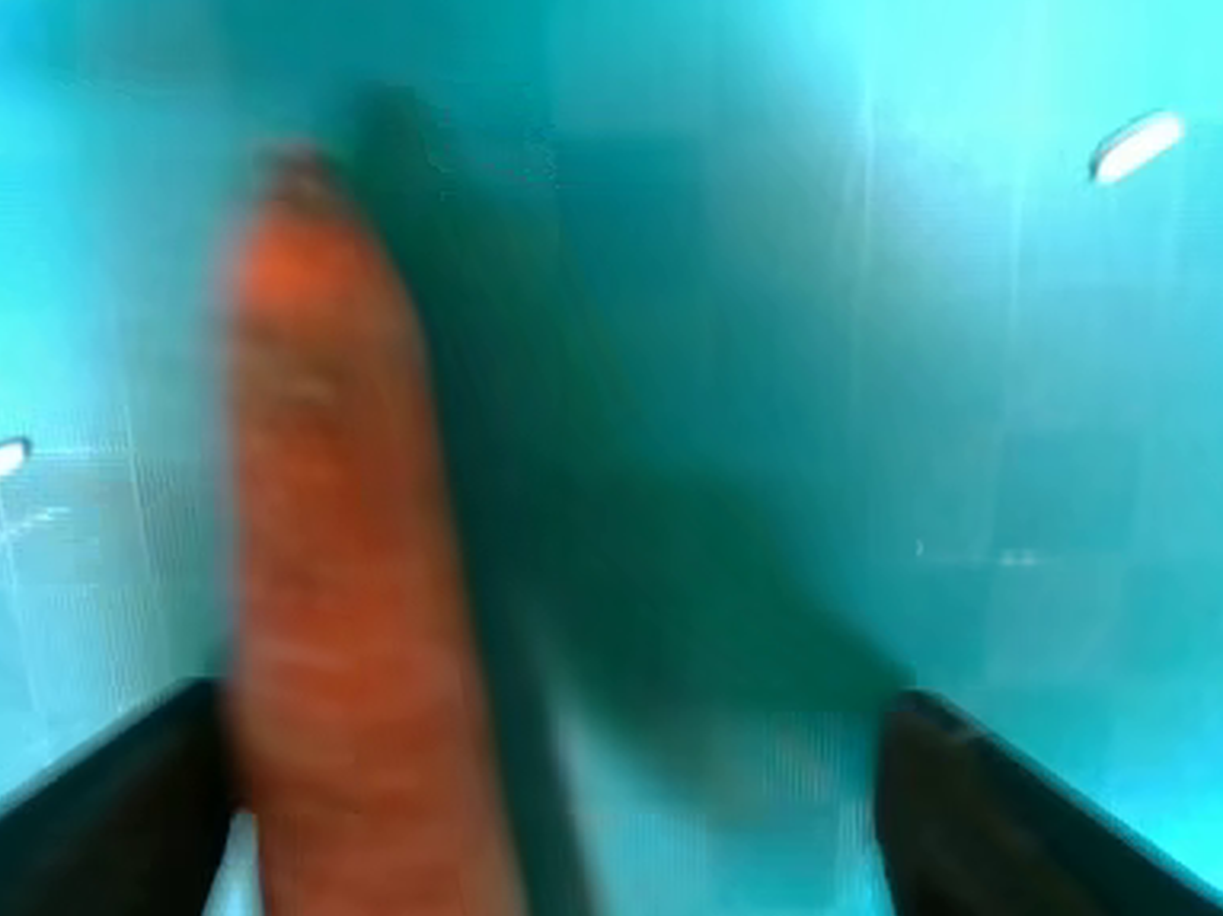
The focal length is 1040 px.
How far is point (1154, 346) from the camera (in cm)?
8.5
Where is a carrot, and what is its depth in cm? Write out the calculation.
Position in the image: (362, 745)
Opposite edges: (238, 573), (452, 536)
Size in the image = √((452 − 238)² + (573 − 536)²) = 217 px
True size ≈ 1.7 cm
Depth = focal length × true size / size in the image = 1040 × 1.7 / 217 = 8.1 cm
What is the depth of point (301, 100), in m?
0.080
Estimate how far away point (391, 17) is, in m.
0.078
